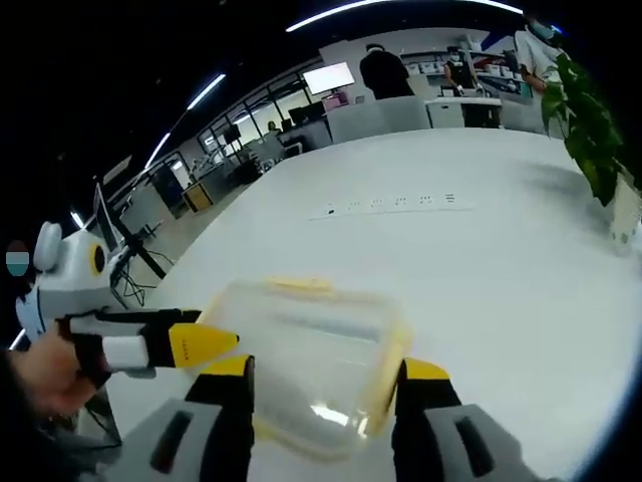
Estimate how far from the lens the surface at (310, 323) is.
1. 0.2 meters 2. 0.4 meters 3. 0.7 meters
1. 0.2 meters
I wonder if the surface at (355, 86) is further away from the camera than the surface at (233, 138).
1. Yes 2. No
2. No
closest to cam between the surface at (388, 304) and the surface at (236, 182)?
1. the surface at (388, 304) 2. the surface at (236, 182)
1. the surface at (388, 304)
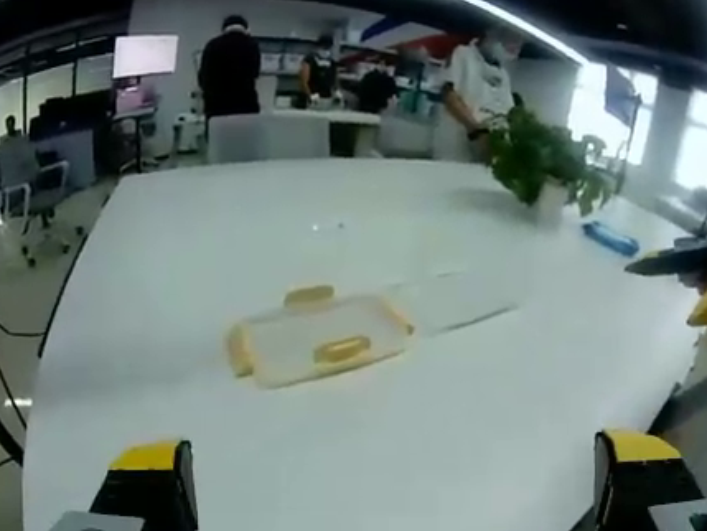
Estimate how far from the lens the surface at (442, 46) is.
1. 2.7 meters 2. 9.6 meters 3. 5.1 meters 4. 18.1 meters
3. 5.1 meters
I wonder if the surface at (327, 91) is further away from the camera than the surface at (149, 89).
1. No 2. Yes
2. Yes
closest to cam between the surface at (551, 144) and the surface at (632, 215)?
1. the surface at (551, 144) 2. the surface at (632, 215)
1. the surface at (551, 144)
